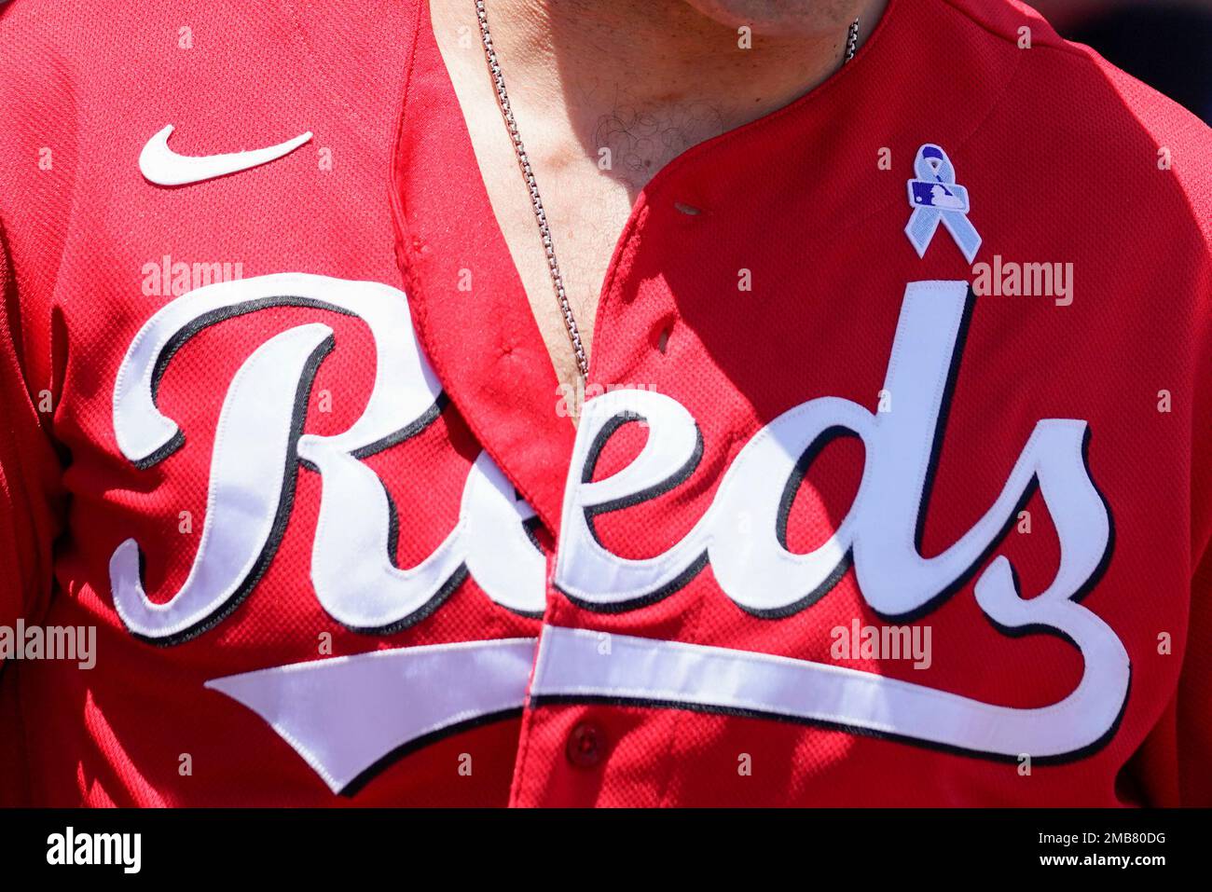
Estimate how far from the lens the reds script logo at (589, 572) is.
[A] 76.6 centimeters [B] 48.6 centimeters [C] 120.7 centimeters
A
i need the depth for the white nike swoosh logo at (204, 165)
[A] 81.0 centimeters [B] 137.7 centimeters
A
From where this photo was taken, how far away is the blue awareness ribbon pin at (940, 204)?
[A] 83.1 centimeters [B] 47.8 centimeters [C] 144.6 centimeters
A
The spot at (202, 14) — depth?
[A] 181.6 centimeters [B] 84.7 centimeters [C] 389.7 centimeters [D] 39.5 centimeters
B
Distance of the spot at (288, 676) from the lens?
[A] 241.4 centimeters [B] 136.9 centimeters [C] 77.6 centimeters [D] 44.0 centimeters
C
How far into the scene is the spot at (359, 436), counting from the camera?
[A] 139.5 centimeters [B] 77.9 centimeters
B
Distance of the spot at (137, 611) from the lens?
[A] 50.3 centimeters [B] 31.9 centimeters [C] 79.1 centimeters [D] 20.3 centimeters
C
